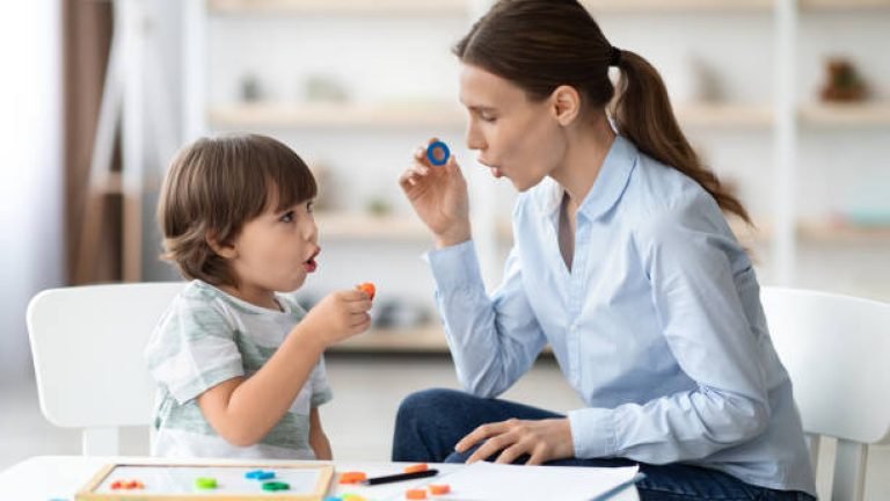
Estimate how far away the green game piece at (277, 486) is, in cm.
249.7
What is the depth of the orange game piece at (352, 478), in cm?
254.2
